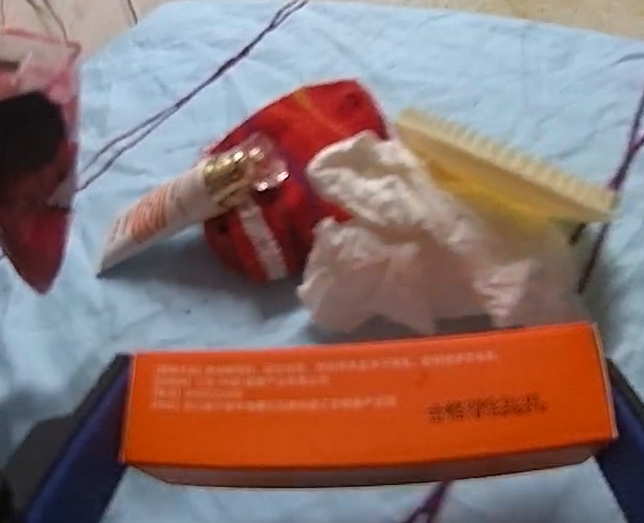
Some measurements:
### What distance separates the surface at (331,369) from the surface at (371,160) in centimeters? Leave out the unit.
7.7

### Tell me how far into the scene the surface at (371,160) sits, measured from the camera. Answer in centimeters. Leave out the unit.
16.2

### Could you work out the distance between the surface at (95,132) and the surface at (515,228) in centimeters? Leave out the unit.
22.1

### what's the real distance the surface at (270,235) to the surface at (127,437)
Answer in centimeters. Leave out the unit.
9.1

